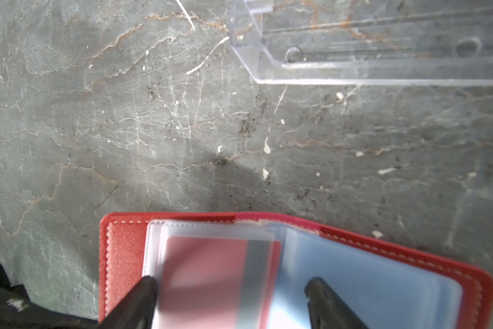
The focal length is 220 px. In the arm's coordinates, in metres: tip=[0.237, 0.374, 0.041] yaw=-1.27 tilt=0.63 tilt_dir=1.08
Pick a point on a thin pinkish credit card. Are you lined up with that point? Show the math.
Thin pinkish credit card: at (205, 271)
Where the gripper would land if lowered vertically: (231, 286)
Error right in the image ≈ -0.003 m
Error up in the image ≈ 0.013 m
Image right, in the arm's axes = (cos(yaw), sin(yaw)) = (cos(-1.27), sin(-1.27)) = (0.296, -0.955)
Image up, in the arm's axes = (-sin(yaw), cos(yaw)) = (0.955, 0.296)
Move = error right × image right + error up × image up = -0.003 × (0.296, -0.955) + 0.013 × (0.955, 0.296) = (0.012, 0.007) m
New position = tip + move = (0.237, 0.374) + (0.012, 0.007) = (0.249, 0.381) m
Length of the move = √(0.012² + 0.007²) = 0.014 m
Lined up (within 0.02 m)? 0.014 < 0.02, so yes
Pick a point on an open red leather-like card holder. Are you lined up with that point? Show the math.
Open red leather-like card holder: at (124, 253)
Where the gripper would land if lowered vertically: (231, 286)
Error right in the image ≈ -0.039 m
Error up in the image ≈ 0.015 m
Image right, in the arm's axes = (cos(yaw), sin(yaw)) = (cos(-1.27), sin(-1.27)) = (0.296, -0.955)
Image up, in the arm's axes = (-sin(yaw), cos(yaw)) = (0.955, 0.296)
Move = error right × image right + error up × image up = -0.039 × (0.296, -0.955) + 0.015 × (0.955, 0.296) = (0.003, 0.042) m
New position = tip + move = (0.237, 0.374) + (0.003, 0.042) = (0.240, 0.416) m
Length of the move = √(0.003² + 0.042²) = 0.042 m
Lined up (within 0.02 m)? 0.042 ≥ 0.02, so no
